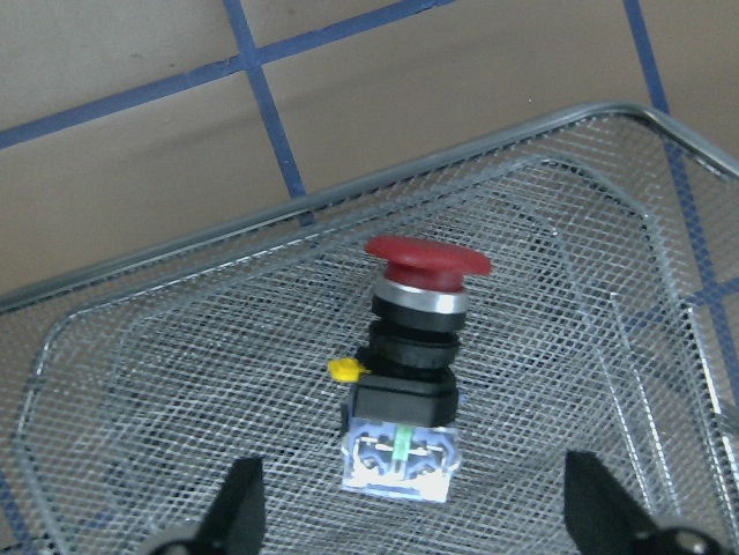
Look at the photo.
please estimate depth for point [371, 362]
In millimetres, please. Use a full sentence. Point [371, 362] appears at a camera distance of 196 mm.
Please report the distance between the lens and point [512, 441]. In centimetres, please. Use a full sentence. The range from the camera to point [512, 441] is 27.2 cm.
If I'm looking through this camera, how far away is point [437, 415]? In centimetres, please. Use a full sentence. The depth of point [437, 415] is 19.1 cm.
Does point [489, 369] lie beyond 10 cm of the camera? yes
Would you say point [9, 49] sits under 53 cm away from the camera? yes
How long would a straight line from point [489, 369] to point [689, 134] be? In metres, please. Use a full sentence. Measured in 3D, the distance from point [489, 369] to point [689, 134] is 0.147 m.
